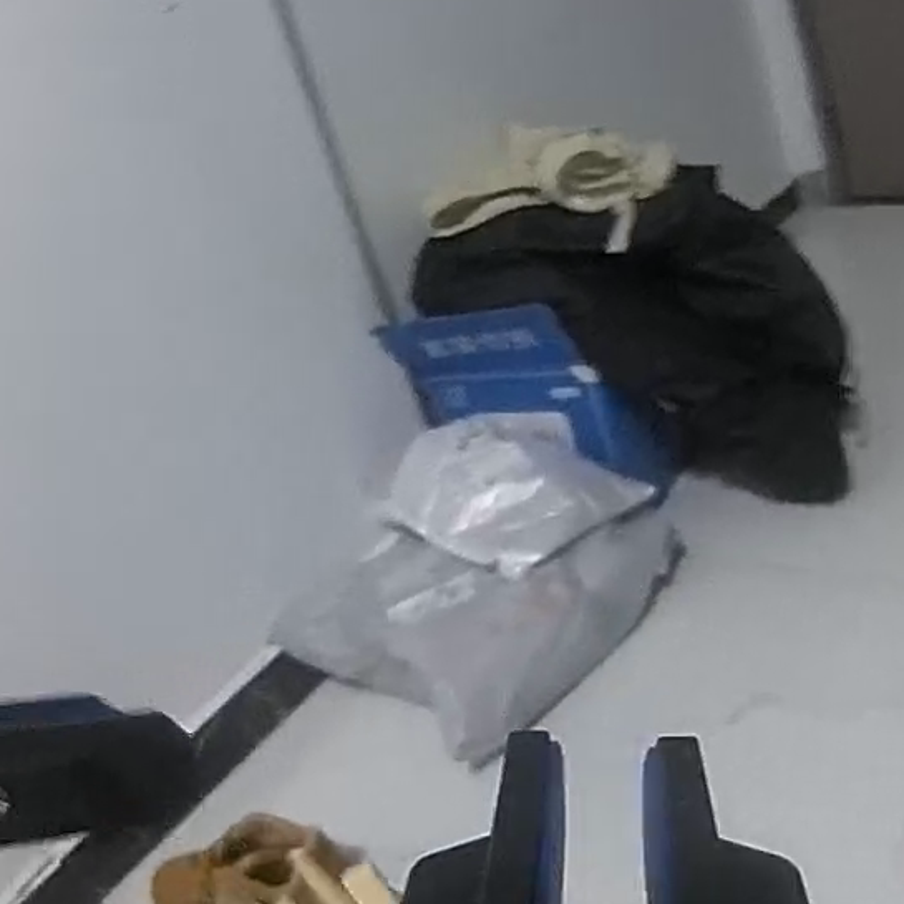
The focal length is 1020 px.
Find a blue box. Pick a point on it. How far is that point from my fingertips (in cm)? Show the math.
Where the fingertips would meet: pixel (610, 783), depth ≈ 12.9 cm
Blue box: pixel (486, 359), depth ≈ 129.8 cm
Ahead = object depth − fingertip depth = 129.8 − 12.9 = 116.9 cm
Right of the fingertips ≈ -14.8 cm
Down from the fingertips ≈ -22.0 cm
Straight-line distance = √(ahead² + right² + down²) = √(116.9² + (-14.8)² + (-22.0)²) = 119.9 cm
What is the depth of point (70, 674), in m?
1.013
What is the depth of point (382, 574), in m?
1.261
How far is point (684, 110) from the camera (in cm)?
198.7
